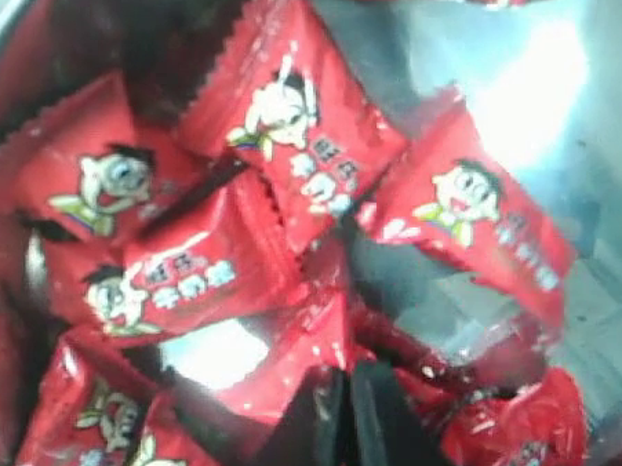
> Estimate how far point (29, 251) lies from point (101, 65) in the physical scene.
3.7 centimeters
> Estimate how far point (283, 110) lies from point (247, 359) in the physical scene.
5.7 centimeters
> Estimate how far point (560, 166) lies from point (556, 261) in the physical scene.
1.9 centimeters
